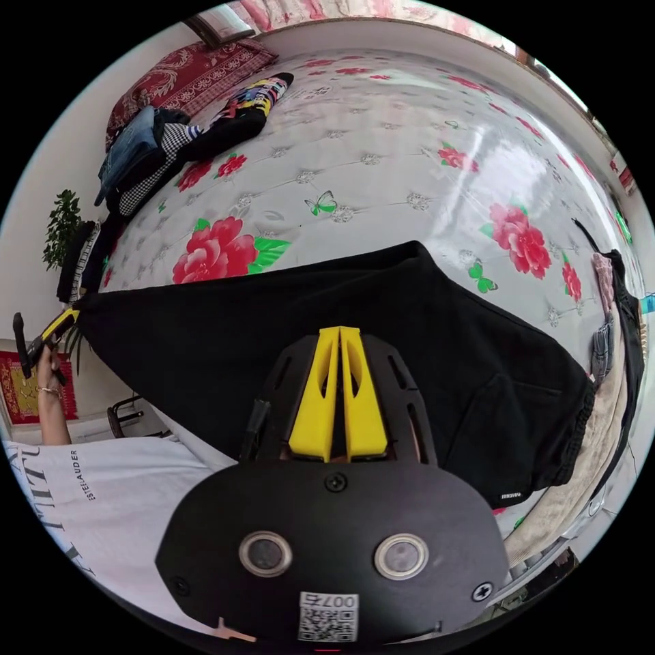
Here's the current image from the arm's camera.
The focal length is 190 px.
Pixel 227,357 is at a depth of 24 centimeters.
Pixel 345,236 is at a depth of 24 centimeters.
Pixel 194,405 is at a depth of 25 centimeters.
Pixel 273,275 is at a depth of 24 centimeters.
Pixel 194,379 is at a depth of 25 centimeters.
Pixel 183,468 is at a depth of 27 centimeters.
